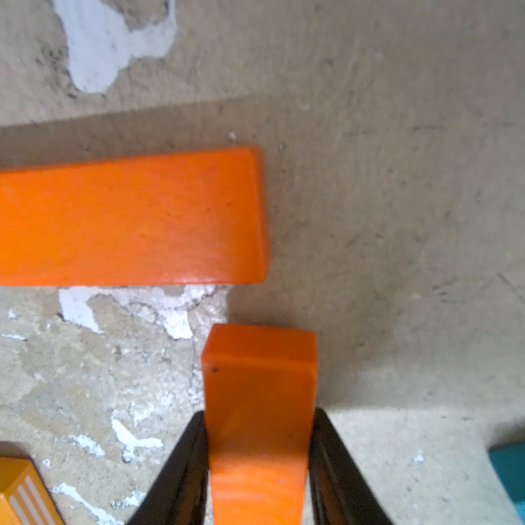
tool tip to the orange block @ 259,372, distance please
3.1 cm

